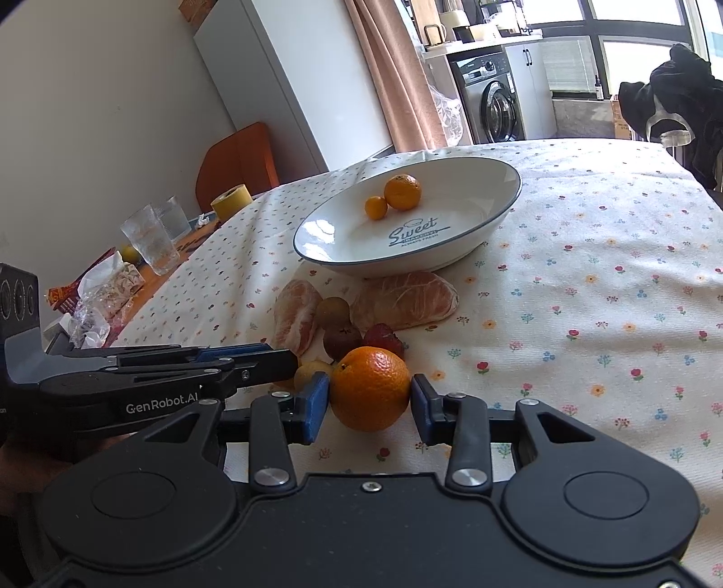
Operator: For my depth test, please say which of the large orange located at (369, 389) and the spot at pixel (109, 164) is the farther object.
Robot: The spot at pixel (109, 164) lies farther out.
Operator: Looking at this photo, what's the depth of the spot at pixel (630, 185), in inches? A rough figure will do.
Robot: The spot at pixel (630, 185) sits about 10 inches away.
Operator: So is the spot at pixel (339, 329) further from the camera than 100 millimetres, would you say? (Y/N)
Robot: Y
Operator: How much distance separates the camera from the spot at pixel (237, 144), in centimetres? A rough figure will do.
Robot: Roughly 115 centimetres from the viewpoint.
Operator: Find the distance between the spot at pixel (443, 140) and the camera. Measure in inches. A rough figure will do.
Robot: Roughly 50 inches.
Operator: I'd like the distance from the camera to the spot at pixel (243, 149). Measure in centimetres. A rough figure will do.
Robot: The spot at pixel (243, 149) sits about 112 centimetres away.
